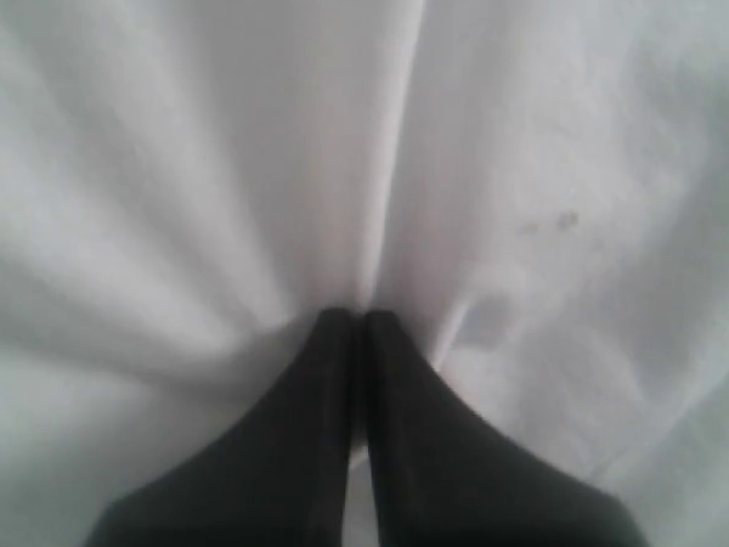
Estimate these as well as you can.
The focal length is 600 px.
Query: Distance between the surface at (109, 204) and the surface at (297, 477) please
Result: ~71 millimeters.
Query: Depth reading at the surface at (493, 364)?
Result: ~138 millimeters.
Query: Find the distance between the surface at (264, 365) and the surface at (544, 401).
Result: ~66 millimeters.
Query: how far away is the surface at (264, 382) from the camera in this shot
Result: ~131 millimeters.
